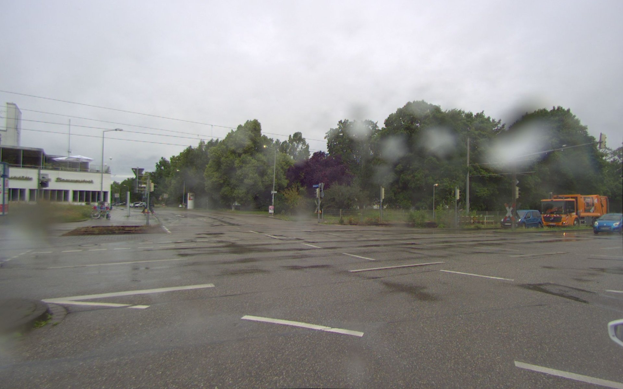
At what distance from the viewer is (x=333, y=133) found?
229ft

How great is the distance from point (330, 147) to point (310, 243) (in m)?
61.2

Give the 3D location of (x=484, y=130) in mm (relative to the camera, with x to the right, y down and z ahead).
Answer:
(26418, -9841, 49438)

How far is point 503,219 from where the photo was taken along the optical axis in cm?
2835

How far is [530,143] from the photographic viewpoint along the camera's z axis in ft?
181

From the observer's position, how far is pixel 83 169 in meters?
42.8

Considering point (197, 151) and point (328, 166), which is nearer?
point (328, 166)

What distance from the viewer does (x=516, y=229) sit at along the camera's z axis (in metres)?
23.2

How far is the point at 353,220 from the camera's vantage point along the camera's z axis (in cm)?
3116

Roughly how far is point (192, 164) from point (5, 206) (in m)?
50.1

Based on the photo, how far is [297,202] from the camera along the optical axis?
42084mm

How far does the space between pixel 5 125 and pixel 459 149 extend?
76.4 meters

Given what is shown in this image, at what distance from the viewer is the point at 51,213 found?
862 inches

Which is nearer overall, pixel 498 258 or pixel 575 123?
pixel 498 258

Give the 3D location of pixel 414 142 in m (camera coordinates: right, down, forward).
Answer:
(14.43, -7.44, 45.66)

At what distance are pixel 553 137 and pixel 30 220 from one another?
76.2 meters

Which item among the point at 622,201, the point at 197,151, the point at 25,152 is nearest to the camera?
the point at 25,152

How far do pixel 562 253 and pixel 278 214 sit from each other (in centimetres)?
2793

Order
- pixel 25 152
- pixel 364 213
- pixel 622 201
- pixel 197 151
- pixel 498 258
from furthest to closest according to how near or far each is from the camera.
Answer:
pixel 622 201, pixel 197 151, pixel 25 152, pixel 364 213, pixel 498 258

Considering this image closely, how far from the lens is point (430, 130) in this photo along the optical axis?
145 ft

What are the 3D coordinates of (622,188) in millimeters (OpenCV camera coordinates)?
(74980, -1958, 77524)

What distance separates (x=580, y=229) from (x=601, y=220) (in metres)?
8.46

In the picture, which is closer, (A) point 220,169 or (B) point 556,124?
(A) point 220,169
